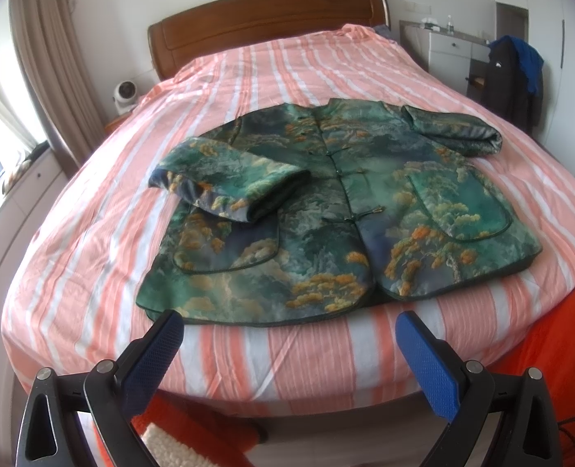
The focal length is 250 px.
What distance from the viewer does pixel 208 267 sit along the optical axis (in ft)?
0.92

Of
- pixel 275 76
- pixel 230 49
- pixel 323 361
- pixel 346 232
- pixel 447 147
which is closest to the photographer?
pixel 323 361

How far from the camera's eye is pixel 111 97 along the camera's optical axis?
1725 mm

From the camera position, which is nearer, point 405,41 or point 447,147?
point 447,147

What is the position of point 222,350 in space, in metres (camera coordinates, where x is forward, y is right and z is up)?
(0.251, -0.072, -0.128)

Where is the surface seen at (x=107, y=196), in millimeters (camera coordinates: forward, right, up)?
(478, -421, 89)

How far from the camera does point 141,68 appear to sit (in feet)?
5.28

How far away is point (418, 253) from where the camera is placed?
0.25 meters

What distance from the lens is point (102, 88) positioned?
163.2 centimetres

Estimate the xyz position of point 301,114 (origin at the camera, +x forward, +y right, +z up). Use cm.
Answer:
(59.1, 3.5, 30.2)

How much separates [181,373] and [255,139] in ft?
1.49

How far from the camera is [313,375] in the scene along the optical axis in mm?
236

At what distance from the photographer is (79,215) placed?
44.2 centimetres

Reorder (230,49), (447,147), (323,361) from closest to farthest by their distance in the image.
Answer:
(323,361), (447,147), (230,49)

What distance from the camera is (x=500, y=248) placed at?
0.761ft

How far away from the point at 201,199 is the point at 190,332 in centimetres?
18.2

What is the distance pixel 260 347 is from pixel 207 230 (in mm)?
164

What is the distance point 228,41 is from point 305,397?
209.7cm

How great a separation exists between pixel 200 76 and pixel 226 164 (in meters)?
1.30

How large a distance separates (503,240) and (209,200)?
0.40 m

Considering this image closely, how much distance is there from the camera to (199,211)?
351mm

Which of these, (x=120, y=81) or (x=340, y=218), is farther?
(x=120, y=81)
